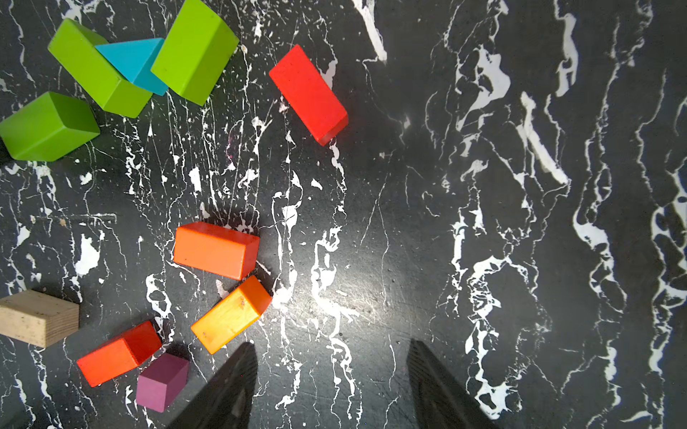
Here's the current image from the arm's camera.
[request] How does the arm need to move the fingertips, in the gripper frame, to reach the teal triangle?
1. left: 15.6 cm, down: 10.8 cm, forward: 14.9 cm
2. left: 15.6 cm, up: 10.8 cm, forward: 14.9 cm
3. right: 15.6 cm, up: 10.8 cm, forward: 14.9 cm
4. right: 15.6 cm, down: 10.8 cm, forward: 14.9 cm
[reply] 2
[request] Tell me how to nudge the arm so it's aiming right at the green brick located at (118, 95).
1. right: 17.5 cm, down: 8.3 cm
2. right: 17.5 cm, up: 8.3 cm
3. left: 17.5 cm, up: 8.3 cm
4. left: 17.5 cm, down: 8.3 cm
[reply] 3
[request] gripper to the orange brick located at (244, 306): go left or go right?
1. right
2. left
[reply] 2
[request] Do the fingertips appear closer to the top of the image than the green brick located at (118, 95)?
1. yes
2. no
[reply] 2
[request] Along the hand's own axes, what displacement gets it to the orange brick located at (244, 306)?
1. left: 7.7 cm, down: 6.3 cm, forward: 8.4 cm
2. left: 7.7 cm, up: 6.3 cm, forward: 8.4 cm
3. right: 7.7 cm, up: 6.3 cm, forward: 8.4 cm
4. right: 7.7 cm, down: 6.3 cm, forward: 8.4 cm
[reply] 1
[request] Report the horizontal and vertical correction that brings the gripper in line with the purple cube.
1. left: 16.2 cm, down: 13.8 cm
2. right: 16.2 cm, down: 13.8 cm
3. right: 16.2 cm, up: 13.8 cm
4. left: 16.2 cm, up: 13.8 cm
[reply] 1
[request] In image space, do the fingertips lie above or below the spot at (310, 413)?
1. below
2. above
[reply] 2
